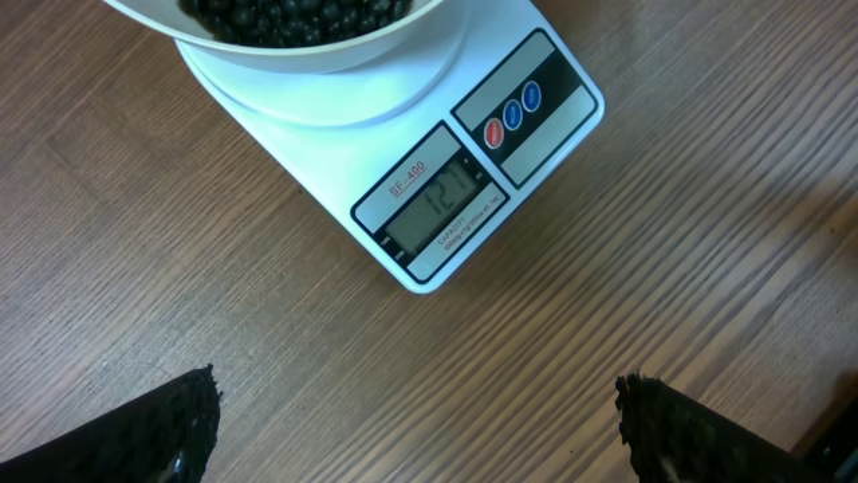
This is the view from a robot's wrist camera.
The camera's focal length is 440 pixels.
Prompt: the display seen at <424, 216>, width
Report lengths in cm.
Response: 2.2

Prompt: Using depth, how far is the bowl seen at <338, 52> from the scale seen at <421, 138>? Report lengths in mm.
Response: 85

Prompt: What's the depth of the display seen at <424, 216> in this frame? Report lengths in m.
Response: 0.226

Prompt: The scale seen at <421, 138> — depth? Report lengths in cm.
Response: 22.1

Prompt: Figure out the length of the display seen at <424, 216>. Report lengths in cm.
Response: 5.1

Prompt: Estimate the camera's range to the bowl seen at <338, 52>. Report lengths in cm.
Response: 14.0

